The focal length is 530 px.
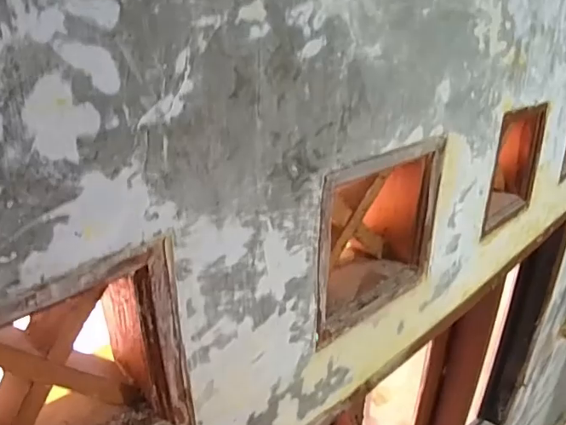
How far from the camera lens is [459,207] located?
2.233ft

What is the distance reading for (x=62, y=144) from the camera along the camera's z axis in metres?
0.279

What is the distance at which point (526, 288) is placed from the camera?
1307 mm

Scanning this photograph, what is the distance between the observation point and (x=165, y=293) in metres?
0.375

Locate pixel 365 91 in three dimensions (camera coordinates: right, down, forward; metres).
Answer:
(0.071, -0.107, 0.452)

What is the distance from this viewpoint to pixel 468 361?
1.076 metres

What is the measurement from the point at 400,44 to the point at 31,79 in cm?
33.1

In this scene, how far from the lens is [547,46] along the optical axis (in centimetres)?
73.4

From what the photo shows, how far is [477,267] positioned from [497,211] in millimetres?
102

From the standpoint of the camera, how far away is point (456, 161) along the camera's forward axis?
627mm

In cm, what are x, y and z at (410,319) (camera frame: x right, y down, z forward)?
(17.2, 14.6, 68.9)

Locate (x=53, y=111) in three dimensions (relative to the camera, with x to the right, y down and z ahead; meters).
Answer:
(-0.128, -0.056, 0.266)

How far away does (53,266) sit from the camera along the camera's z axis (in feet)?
0.980

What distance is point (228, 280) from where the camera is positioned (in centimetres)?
41.5
